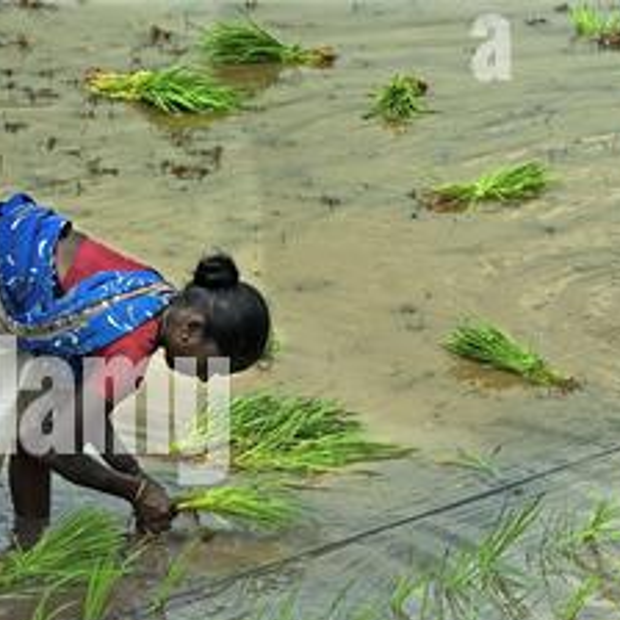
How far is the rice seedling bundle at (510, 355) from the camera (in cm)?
1130.7
